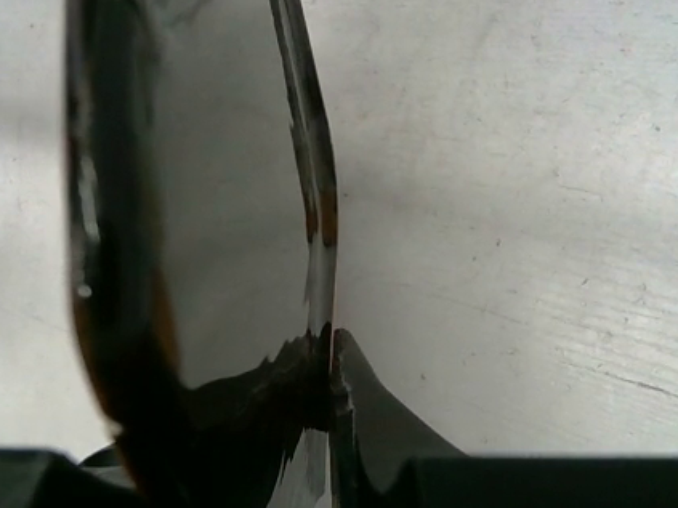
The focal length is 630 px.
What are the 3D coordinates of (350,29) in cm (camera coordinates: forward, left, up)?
(30.3, -0.5, 10.7)

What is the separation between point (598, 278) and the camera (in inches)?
8.71

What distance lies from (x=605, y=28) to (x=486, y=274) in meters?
0.109

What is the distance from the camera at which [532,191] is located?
0.790 ft

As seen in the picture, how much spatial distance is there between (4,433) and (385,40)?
27.5 centimetres

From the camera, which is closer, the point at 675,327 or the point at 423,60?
the point at 675,327

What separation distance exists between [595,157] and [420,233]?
0.071 metres

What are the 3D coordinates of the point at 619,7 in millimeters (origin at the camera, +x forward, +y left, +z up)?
(249, -110, 97)

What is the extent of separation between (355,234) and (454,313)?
55 mm

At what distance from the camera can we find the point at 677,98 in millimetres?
229

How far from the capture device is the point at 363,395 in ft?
0.329

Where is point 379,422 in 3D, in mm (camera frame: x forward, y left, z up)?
(88, -6, -24)

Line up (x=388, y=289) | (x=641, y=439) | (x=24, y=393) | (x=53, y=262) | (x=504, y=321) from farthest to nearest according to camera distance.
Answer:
(x=53, y=262), (x=24, y=393), (x=388, y=289), (x=504, y=321), (x=641, y=439)

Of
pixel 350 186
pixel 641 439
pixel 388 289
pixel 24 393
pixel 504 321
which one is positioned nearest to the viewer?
pixel 641 439

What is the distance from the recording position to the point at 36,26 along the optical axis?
16.45 inches

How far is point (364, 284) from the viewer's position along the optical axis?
0.255 meters

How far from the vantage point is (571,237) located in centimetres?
23.0

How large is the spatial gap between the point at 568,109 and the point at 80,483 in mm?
242

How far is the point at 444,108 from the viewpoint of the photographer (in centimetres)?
26.8

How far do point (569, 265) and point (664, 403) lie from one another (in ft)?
0.182

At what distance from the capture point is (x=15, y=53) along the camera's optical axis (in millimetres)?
420

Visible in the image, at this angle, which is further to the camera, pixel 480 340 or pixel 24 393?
pixel 24 393

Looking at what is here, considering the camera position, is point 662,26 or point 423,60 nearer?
point 662,26
